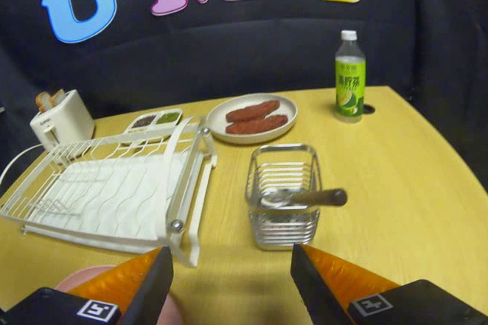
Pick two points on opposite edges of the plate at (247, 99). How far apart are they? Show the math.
Real span ≈ 19.6 cm
Edge pixels: (206, 119), (295, 119)
Apparent span = 295 − 206 = 89 px
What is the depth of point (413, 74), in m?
0.669
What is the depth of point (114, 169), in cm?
45.3
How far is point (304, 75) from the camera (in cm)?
70.5
